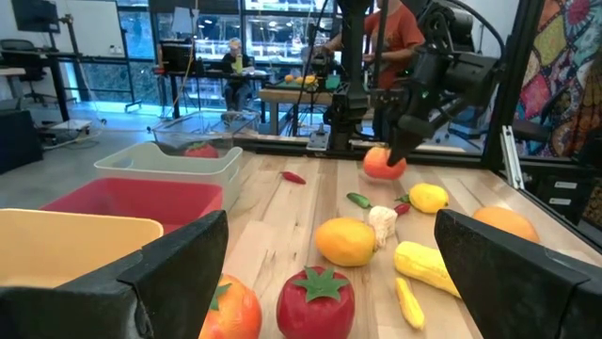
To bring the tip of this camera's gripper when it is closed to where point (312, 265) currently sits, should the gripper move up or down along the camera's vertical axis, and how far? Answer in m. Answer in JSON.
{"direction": "down", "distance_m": 0.093}

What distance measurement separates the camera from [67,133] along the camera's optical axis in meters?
3.63

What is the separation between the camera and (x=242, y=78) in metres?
3.80

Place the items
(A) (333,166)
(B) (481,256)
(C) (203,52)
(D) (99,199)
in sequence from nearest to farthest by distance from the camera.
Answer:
1. (B) (481,256)
2. (D) (99,199)
3. (A) (333,166)
4. (C) (203,52)

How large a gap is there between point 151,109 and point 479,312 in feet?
16.44

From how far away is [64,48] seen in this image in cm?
392.5

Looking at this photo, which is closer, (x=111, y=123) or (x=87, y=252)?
(x=87, y=252)

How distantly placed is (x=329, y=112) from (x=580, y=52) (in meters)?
2.00

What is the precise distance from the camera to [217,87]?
13.431ft

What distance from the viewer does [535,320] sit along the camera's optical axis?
6.6 centimetres

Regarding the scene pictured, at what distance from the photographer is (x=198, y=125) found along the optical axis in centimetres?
57.8

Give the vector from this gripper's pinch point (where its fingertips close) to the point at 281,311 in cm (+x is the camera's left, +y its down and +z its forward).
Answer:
(2.8, 9.4, 13.8)

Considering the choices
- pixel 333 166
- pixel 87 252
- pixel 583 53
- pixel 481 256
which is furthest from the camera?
pixel 583 53

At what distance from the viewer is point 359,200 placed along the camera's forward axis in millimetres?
520

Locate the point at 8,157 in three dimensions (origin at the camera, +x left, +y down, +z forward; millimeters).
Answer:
(2781, -140, 2845)

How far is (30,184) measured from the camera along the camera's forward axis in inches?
101.22

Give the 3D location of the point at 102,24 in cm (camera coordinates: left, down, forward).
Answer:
(268.6, -196.2, 400.9)

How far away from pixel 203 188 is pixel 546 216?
557mm

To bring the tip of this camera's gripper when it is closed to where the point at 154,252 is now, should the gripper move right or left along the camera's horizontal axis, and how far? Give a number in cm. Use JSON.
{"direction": "left", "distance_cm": 4.6}

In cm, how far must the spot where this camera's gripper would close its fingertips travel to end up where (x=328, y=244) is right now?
26.0

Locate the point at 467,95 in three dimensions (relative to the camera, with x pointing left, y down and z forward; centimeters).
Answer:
(-25.4, -12.0, 47.2)

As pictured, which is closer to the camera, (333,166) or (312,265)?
(312,265)

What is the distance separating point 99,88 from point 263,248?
516.0cm

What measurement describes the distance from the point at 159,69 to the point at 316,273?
13.598 feet

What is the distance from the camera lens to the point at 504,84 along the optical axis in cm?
66.0

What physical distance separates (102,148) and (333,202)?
3.84 m

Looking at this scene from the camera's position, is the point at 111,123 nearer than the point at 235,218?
No
